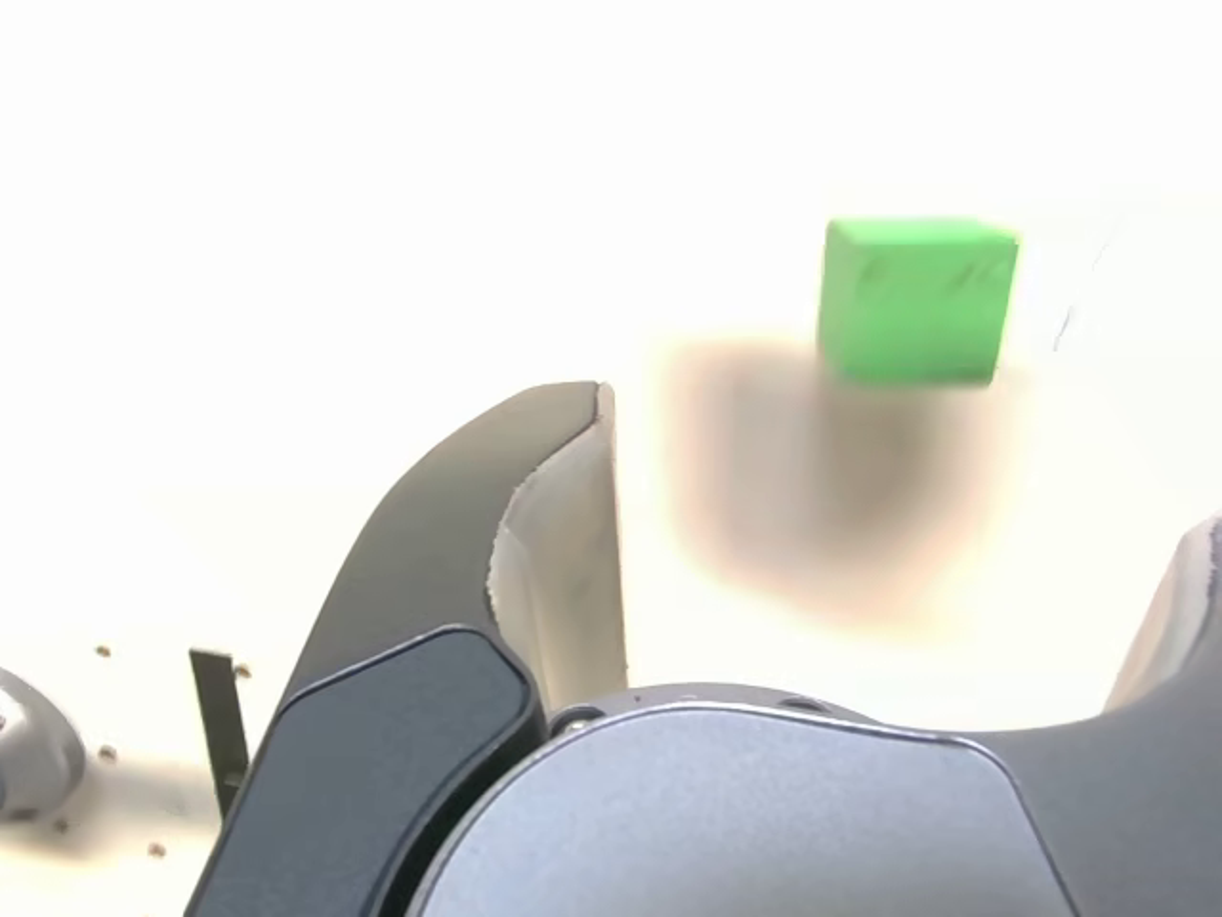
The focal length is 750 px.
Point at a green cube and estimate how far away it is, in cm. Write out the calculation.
Location: (913, 300)
Opposite edges: (821, 302), (1007, 302)
Size in pixels = 1007 - 821 = 186 px
Real size: about 4.8 cm
Depth = focal length * real size / size in pixels = 750 * 4.8 / 186 = 19.4 cm
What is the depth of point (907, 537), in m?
0.264
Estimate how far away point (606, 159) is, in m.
0.219
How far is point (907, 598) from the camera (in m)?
0.275
